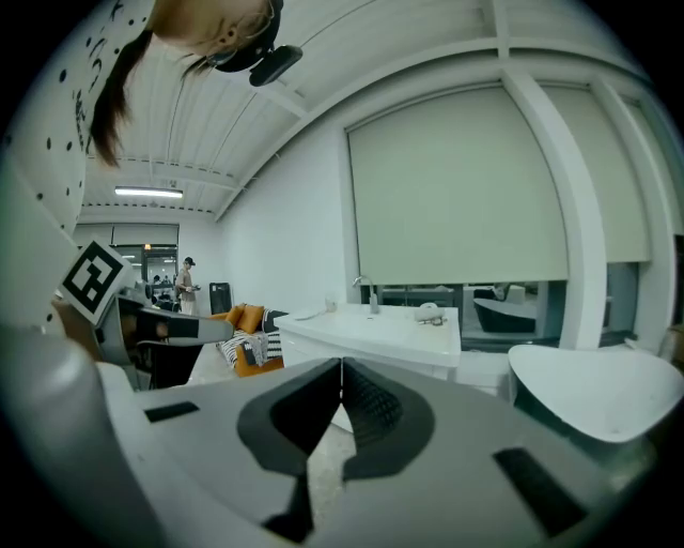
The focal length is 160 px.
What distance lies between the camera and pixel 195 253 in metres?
2.96

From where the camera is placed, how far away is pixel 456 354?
40.9cm

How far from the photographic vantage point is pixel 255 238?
6.960ft

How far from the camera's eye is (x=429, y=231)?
3.348ft

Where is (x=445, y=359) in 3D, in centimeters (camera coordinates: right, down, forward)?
(31.9, 26.8, 42.9)

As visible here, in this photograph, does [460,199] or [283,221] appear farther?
[283,221]

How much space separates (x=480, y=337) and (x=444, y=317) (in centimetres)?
68.2

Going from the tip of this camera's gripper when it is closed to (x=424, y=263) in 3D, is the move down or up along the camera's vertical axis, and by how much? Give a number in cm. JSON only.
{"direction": "up", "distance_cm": 12.8}

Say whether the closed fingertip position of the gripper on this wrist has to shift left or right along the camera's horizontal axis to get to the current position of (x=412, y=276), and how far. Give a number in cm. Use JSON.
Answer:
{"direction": "right", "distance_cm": 49.4}

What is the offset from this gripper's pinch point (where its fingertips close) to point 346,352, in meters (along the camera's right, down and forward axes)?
(0.017, 0.293, 0.567)

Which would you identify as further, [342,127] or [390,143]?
[342,127]

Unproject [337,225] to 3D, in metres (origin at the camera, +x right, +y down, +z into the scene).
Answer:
(-0.058, -0.396, 1.260)

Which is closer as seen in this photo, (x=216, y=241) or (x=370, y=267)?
(x=370, y=267)

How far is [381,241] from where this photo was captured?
4.058 ft

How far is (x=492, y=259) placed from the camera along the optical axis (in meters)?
0.79

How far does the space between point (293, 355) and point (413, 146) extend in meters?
1.75

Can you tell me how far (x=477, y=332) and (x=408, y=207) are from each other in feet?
4.10

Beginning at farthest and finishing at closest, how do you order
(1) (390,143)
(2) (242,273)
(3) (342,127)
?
(2) (242,273)
(3) (342,127)
(1) (390,143)

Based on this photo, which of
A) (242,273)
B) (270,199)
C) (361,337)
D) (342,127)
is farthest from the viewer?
(242,273)

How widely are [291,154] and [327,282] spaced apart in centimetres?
159.4

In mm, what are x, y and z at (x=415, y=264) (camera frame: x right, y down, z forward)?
(504, -69, 1092)

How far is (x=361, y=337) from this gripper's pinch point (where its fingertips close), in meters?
0.59

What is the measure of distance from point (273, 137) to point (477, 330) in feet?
10.24

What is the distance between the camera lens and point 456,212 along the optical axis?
900 mm

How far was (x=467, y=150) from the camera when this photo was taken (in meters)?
0.79

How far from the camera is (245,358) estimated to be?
1056mm

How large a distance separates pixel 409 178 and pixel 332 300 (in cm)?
110.2
